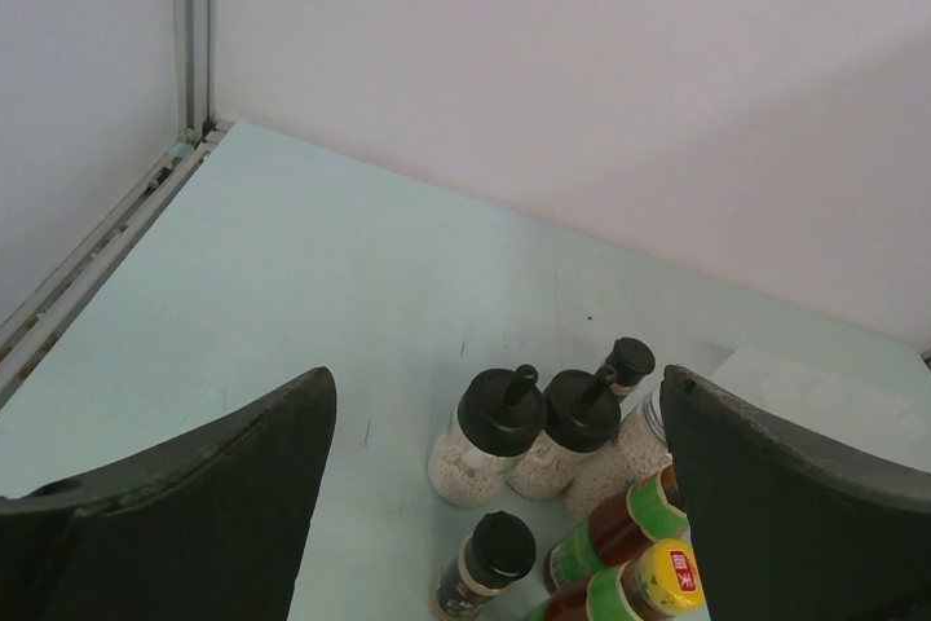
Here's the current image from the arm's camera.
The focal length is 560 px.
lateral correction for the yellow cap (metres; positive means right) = 0.079
